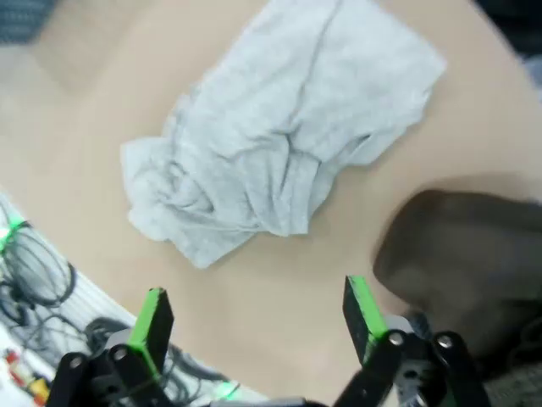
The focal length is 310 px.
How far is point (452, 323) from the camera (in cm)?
22.3
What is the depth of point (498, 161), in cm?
28.4
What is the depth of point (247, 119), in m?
0.27
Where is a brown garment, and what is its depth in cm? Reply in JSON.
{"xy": [460, 254], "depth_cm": 22.3}
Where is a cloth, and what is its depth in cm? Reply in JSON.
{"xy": [320, 84], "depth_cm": 25.7}
